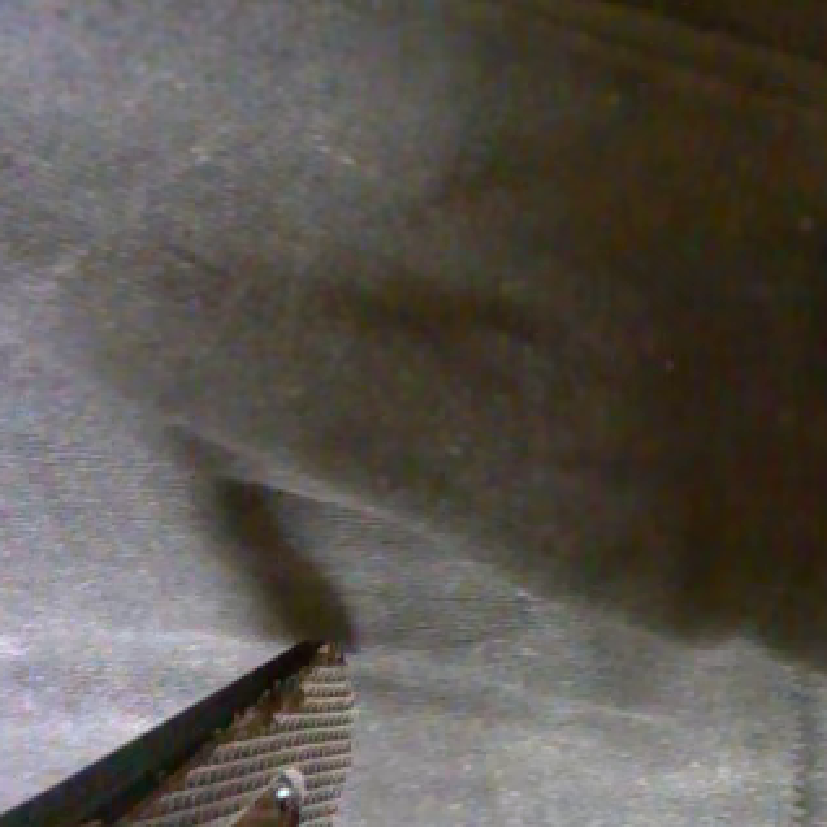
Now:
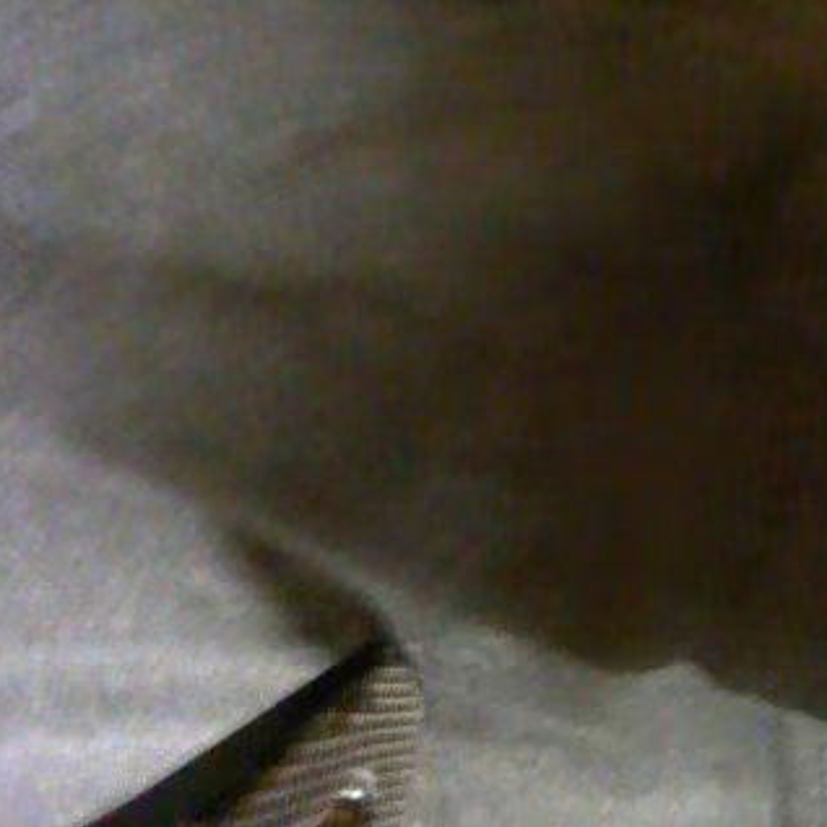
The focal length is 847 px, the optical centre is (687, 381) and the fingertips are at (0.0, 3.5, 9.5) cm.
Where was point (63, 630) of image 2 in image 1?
[150, 616]
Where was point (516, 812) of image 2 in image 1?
[552, 793]
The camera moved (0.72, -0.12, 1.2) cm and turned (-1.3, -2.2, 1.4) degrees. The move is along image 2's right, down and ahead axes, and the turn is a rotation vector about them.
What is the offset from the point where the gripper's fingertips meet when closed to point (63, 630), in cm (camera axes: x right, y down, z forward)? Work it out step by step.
In image 1: (150, 616)
Lens distortion: small
With the camera's turn undone = (150, 616) rotated by (1.3, 2.2, -1.4) degrees = (203, 603)
Disparity in x = 203 - 63 = 140 px
Pixels from centre = 203 - 687 = -484 px
Depth = (focal length * move right - pixels from centre * move ahead) / disparity = (847 * 0.72 - (-484) * 1.2) / 140 = (609.84 - (-580.8)) / 140 = 1190.64 / 140 = 8.5 cm
Right of the camera = (x - centre x) * depth / focal length = (63 - 687) * 8.5 / 847 = -6.3 cm
Down from the camera = (y - centre y) * depth / focal length = (630 - 381) * 8.5 / 847 = 2.5 cm
From the fingertips = (right, down, depth) - fingertips = (-6.3, 2.5, 8.5) - (0.0, 3.5, 9.5) = (-6.3, -1.0, -1.0) cm
Would closing now pinch that exact spot? no
